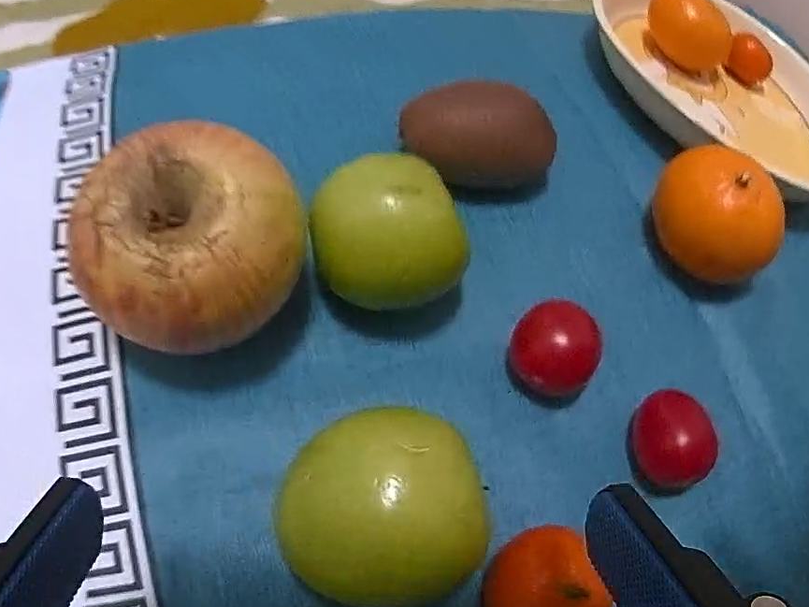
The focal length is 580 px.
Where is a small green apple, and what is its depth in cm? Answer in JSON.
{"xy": [379, 513], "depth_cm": 12.5}
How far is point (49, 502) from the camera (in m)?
0.09
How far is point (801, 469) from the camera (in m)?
0.18
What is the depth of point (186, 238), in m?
0.15
